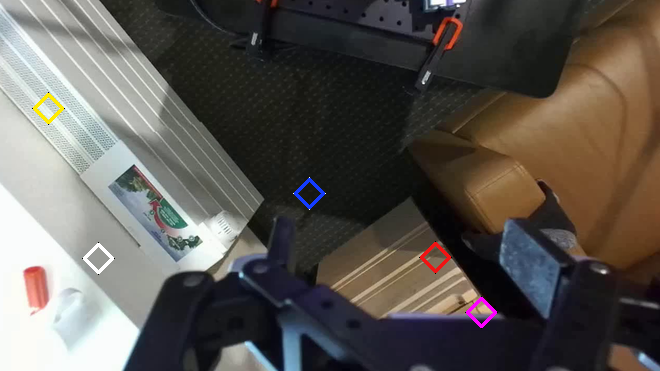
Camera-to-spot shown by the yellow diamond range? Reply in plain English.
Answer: The image puts the spot shown by the yellow diamond at a depth of 76cm.
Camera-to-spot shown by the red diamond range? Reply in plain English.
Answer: The distance between the lens and the spot shown by the red diamond is 87cm.
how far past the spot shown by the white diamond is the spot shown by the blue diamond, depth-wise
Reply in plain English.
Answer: Along the optical axis, the spot shown by the blue diamond is offset behind the spot shown by the white diamond by 73cm.
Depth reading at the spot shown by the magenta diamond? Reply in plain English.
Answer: The camera sees the spot shown by the magenta diamond at a depth of 65cm.
